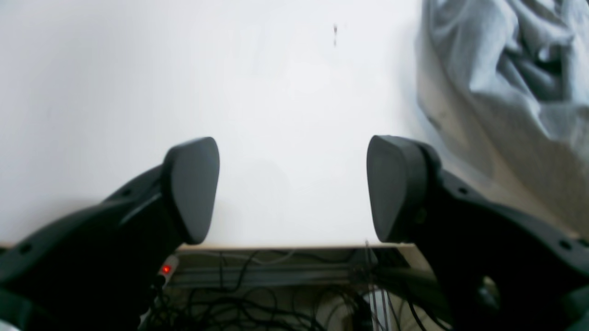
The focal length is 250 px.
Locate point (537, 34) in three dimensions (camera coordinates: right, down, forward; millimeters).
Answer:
(197, -111, 202)

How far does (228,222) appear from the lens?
182 millimetres

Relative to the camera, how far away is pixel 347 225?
179 millimetres

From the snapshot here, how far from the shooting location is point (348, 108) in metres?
0.206

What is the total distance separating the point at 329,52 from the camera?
222 mm

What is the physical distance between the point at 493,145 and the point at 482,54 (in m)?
0.069

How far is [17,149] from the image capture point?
202mm

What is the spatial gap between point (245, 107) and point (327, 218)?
0.366ft

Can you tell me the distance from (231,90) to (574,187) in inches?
10.42

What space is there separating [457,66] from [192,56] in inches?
8.71

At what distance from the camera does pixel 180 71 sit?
0.719 ft

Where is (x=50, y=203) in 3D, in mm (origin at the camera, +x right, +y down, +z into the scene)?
(-190, 27, 188)

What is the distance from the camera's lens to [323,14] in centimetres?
23.4

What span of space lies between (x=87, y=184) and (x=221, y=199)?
0.350ft

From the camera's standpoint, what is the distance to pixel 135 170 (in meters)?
0.194

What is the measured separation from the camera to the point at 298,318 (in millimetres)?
794

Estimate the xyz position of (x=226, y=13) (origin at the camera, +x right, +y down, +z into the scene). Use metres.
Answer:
(-0.069, -0.147, 0.236)

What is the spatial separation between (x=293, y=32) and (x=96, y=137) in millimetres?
190
